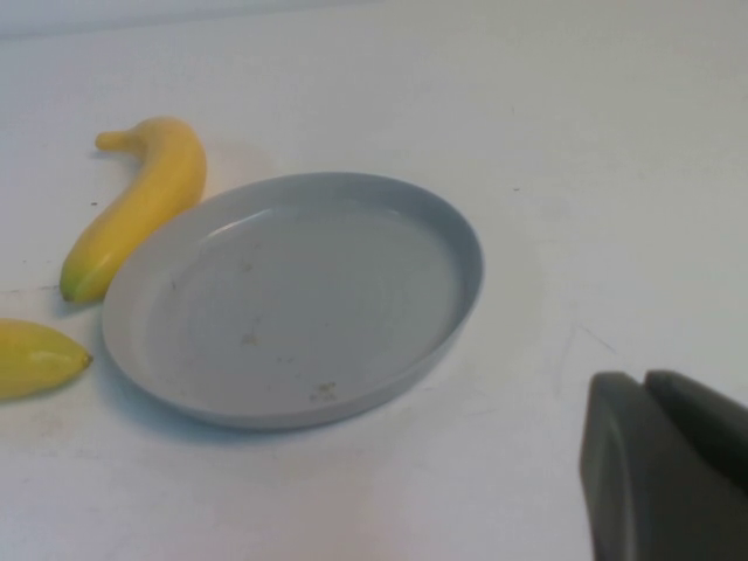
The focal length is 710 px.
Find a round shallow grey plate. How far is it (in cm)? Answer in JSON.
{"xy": [292, 303], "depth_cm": 36.1}
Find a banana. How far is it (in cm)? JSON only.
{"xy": [167, 186], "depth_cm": 42.3}
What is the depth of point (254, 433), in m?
0.30
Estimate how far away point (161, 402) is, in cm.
32.2
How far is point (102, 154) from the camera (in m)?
0.52
